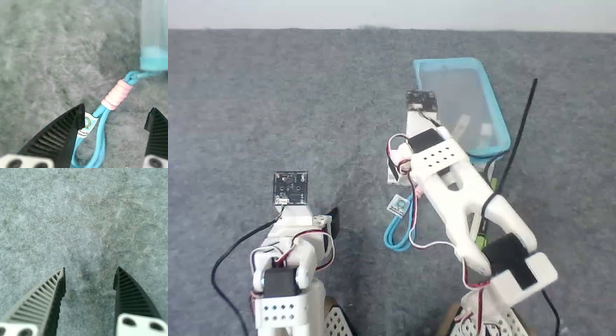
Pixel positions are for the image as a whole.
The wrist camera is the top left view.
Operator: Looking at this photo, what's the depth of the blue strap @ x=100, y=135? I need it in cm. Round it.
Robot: Roughly 17 cm.
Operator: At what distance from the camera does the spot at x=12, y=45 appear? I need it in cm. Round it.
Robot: Approximately 16 cm.
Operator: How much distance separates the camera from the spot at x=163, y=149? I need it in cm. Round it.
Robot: It's about 8 cm away.
